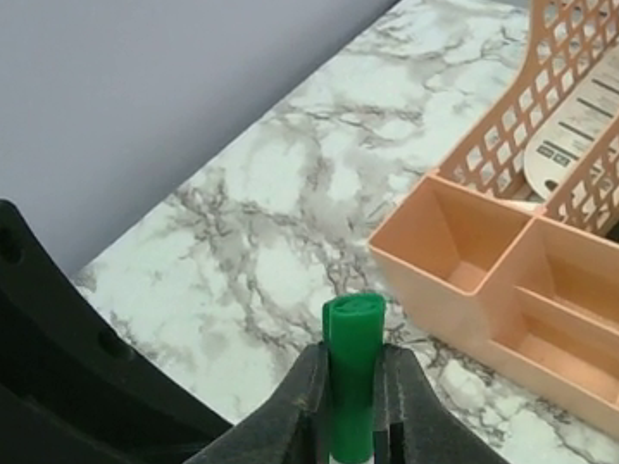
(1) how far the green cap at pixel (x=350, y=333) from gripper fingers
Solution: 0.015 m away.
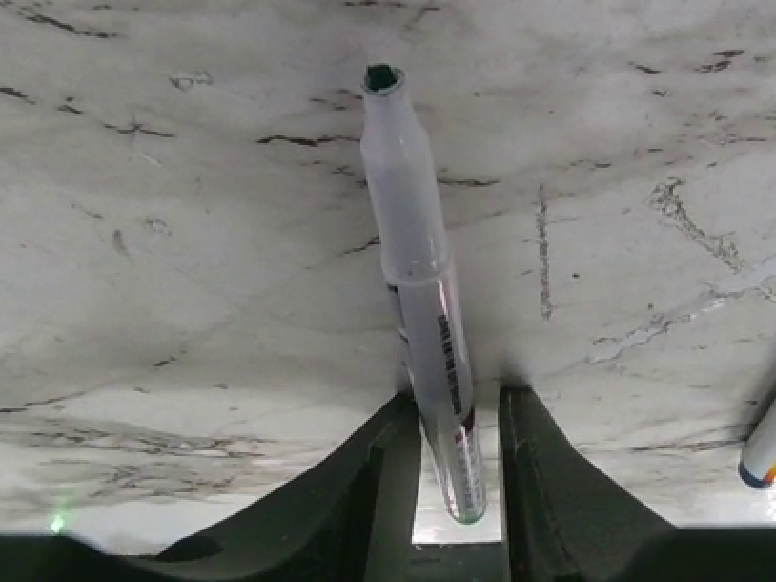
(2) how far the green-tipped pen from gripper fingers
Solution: 0.054 m away.
